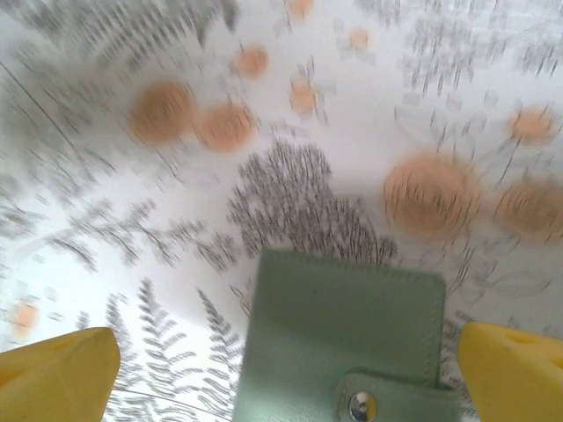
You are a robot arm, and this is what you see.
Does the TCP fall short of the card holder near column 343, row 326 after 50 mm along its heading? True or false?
false

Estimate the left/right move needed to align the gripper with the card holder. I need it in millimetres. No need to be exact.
23 mm to the right

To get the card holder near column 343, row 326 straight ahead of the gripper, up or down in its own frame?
down

